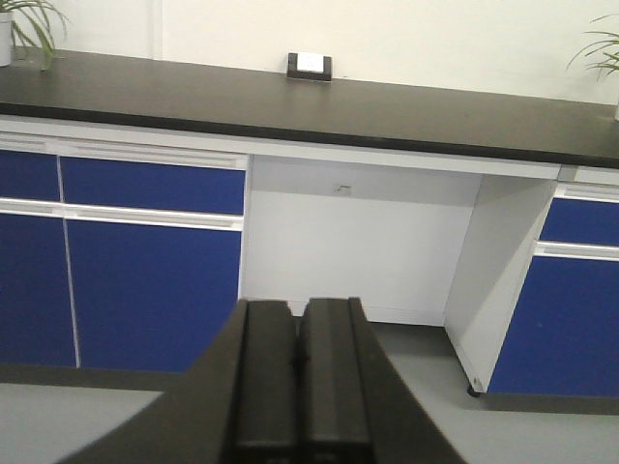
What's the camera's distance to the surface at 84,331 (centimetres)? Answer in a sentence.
The depth is 118.8 centimetres.

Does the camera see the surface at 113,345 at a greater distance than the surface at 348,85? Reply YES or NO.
NO

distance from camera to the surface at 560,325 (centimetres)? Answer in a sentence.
The surface at 560,325 sits about 122.1 centimetres away.

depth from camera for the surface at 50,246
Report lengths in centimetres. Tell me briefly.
Estimated at 109.2 centimetres.

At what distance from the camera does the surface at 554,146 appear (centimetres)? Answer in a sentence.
The depth is 105.5 centimetres.

